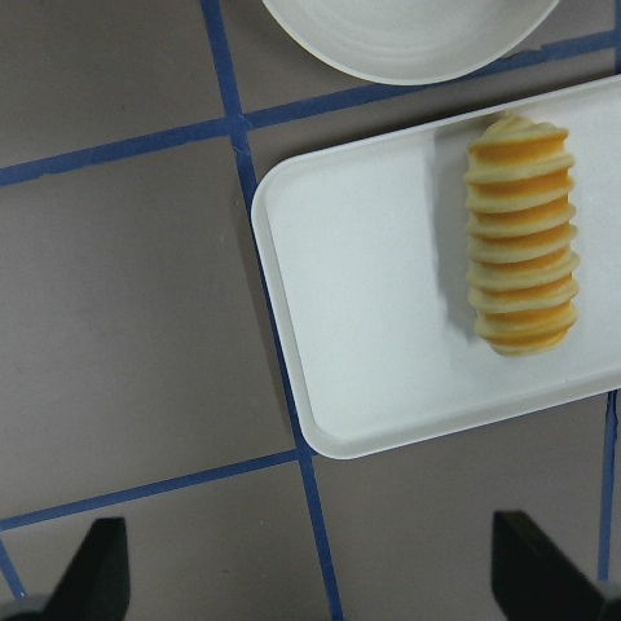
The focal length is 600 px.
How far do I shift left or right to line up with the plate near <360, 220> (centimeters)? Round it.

right: 5 centimeters

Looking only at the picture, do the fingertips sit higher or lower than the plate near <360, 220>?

lower

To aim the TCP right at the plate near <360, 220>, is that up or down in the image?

up

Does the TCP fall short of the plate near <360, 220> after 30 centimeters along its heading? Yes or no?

no

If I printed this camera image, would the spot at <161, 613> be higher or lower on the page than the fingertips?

lower

